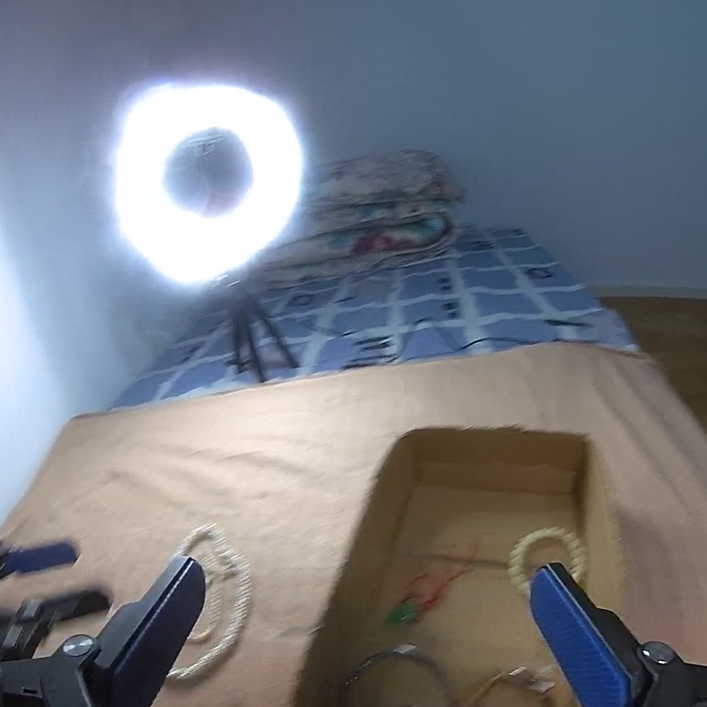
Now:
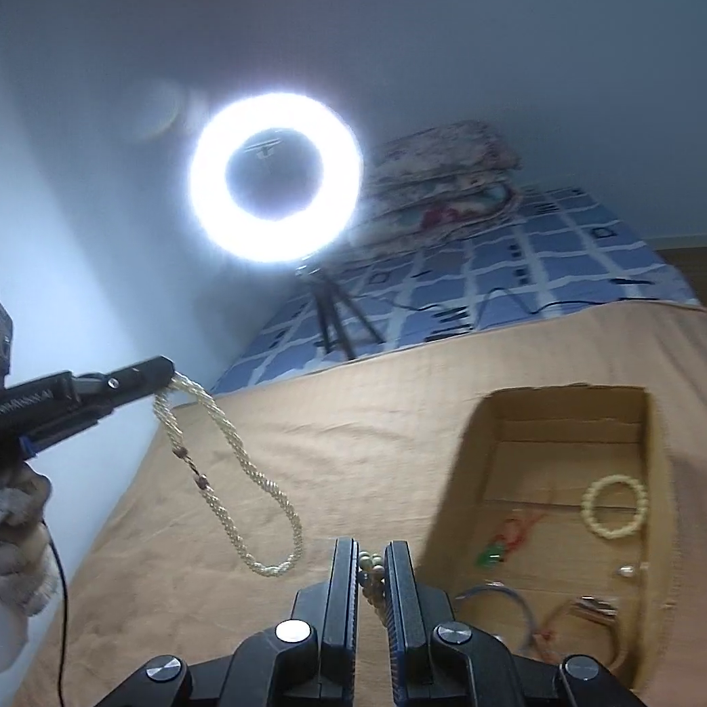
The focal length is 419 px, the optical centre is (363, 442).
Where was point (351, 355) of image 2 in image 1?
[263, 377]
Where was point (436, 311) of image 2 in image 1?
[357, 338]
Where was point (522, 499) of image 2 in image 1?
[440, 552]
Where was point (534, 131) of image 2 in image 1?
[482, 169]
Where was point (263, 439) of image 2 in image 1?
[159, 461]
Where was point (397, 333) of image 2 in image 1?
[314, 358]
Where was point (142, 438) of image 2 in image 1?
[39, 448]
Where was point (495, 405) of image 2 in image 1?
[415, 444]
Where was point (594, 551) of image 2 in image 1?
[523, 614]
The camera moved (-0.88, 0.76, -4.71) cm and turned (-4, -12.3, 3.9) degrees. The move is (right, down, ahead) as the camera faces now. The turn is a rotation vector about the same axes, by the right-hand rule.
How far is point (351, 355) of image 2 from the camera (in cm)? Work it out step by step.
In image 1: (263, 377)
Lens distortion: small
With the camera's turn undone = (263, 377) rotated by (4, 12.3, -3.9) degrees = (349, 353)
Disparity in x = 349 − 351 = -2 px, too small to triangulate
Depth ≈ 68.3 cm
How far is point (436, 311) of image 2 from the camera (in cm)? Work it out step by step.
In image 1: (357, 338)
Lens distortion: small
With the camera's turn undone = (357, 338) rotated by (4, 12.3, -3.9) degrees = (440, 302)
Disparity in y = 302 − 311 = -9 px, too small to triangulate
Depth ≈ 75.4 cm
